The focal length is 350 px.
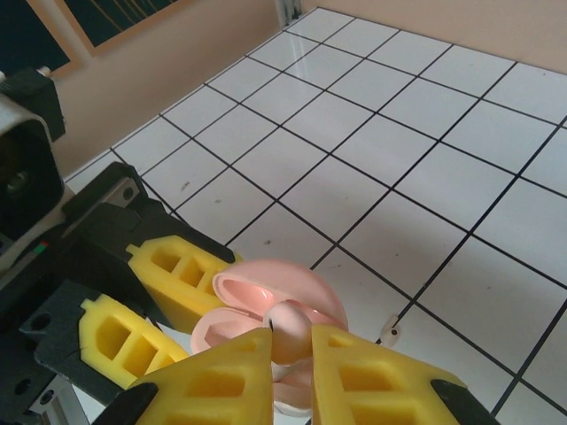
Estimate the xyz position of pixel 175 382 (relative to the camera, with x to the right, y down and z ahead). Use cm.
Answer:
(-2.0, 3.1, 6.4)

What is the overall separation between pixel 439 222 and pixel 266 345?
1.156 ft

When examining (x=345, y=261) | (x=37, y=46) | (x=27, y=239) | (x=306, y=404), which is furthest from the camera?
(x=37, y=46)

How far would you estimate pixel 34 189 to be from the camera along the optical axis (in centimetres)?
10.1

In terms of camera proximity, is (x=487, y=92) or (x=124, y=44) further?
(x=124, y=44)

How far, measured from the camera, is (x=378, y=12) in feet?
2.051

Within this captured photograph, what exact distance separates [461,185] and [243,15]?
55.4cm

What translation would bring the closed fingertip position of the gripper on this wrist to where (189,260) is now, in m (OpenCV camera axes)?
(-0.037, -0.018, 0.038)

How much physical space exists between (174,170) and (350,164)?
25.4cm

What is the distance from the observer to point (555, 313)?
0.309 metres

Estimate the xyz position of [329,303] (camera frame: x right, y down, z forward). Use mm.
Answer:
(14, 27, 107)

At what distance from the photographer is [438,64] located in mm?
538

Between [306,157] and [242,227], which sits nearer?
[242,227]

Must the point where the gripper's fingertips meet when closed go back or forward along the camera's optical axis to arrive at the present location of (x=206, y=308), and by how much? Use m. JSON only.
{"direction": "forward", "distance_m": 0.033}

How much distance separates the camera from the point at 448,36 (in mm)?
559

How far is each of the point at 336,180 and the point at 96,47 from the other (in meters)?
0.446

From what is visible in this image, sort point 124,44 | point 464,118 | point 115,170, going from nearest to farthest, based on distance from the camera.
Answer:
point 115,170, point 464,118, point 124,44

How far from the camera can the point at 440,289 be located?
0.341 m

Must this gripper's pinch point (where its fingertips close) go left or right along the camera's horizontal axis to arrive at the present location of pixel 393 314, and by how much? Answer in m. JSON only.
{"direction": "right", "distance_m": 0.104}

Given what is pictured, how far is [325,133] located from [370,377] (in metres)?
0.456

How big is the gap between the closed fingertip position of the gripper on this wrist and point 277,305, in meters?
0.011

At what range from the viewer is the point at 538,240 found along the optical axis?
350 mm

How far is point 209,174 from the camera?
0.496m

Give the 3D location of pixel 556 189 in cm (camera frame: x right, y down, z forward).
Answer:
(29.8, -2.9, 37.7)

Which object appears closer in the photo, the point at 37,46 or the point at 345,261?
the point at 345,261

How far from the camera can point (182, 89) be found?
2.114ft

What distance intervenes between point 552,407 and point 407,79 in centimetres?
44.4
